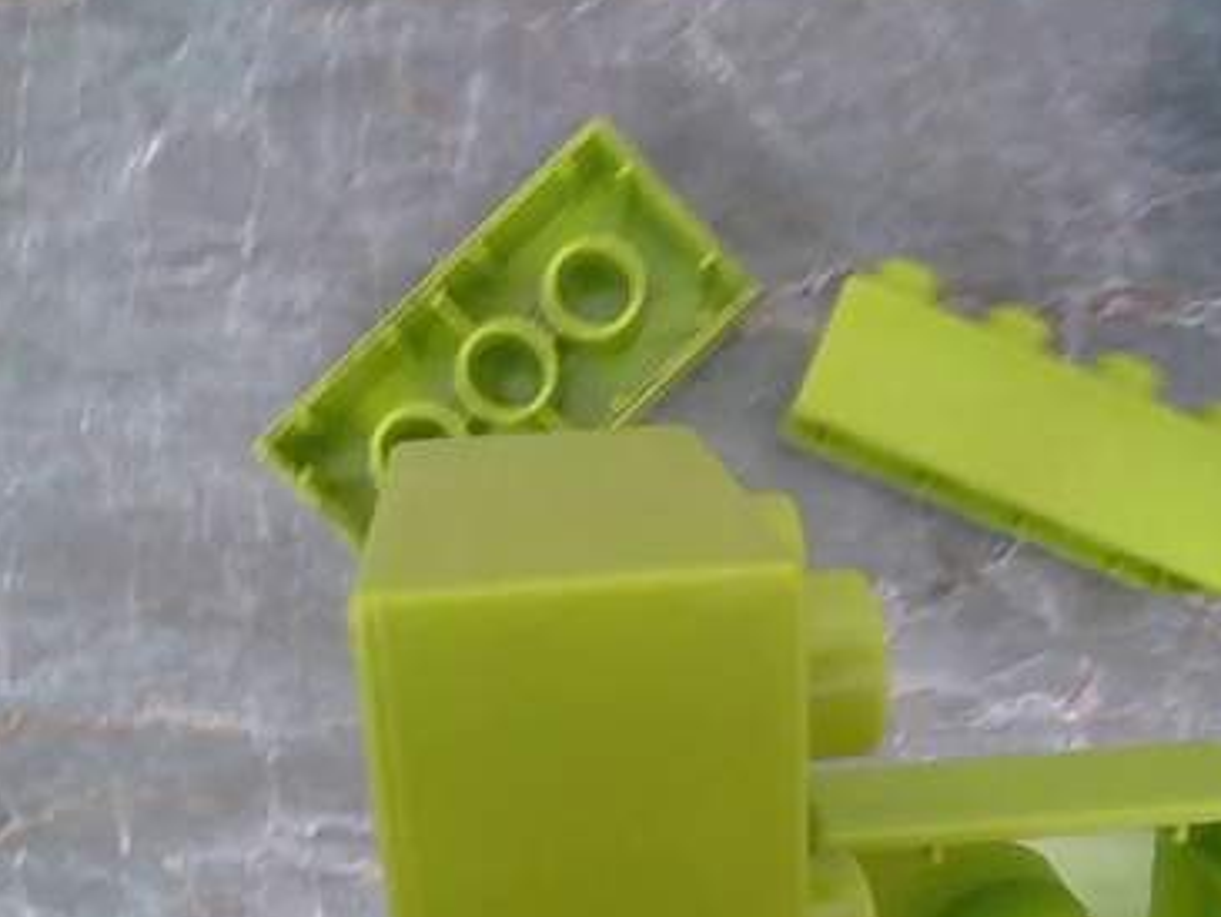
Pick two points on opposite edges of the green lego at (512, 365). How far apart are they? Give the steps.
True size ≈ 6.3 cm
Endpoints: (341, 529), (680, 206)
Size in the image = √((680 − 341)² + (529 − 206)²) = 468 px
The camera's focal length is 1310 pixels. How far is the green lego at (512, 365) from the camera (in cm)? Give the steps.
Depth = focal length × true size / size in the image = 1310 × 6.3 / 468 = 17.6 cm
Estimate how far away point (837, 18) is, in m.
0.194
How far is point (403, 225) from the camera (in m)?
0.195
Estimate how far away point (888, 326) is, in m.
0.166
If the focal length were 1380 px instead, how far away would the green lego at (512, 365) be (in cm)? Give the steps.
Depth = focal length × true size / size in the image = 1380 × 6.3 / 468 = 18.6 cm
